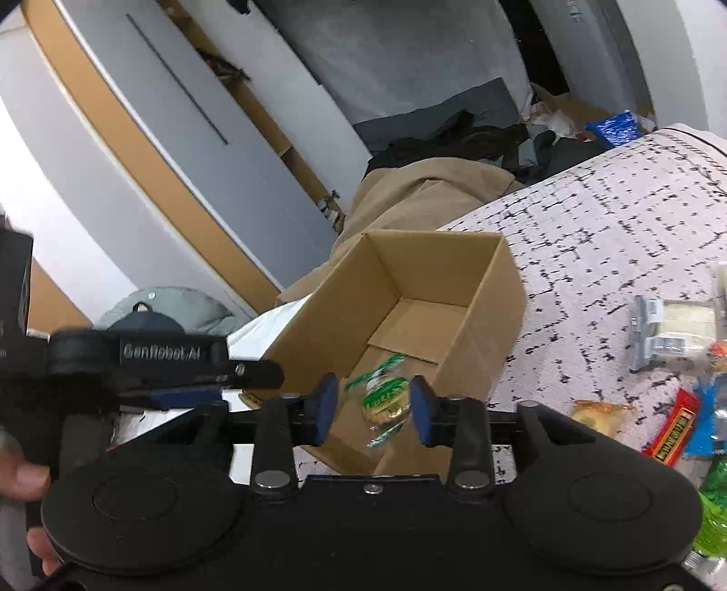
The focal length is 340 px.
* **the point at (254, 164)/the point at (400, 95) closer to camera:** the point at (254, 164)
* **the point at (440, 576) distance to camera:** 0.03 m
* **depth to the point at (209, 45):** 1.28 m
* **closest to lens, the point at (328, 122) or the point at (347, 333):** the point at (347, 333)
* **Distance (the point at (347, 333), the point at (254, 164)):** 1.14 m
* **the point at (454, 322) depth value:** 0.33 m
